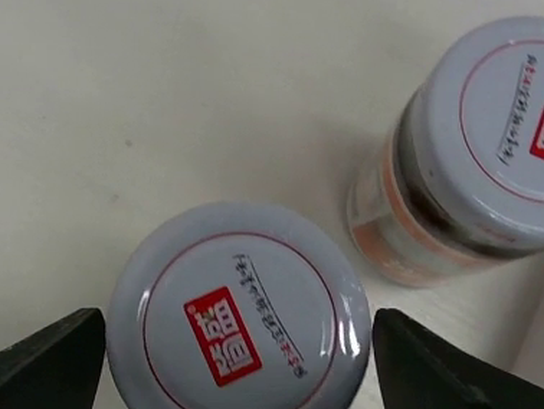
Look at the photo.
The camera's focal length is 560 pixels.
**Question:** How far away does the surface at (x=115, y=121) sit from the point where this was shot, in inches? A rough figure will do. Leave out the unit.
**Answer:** 9

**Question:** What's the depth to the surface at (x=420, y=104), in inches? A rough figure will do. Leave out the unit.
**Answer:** 6

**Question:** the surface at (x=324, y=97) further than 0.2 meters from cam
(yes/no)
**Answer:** Yes.

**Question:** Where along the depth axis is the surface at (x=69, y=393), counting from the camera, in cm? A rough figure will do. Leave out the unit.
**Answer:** 12

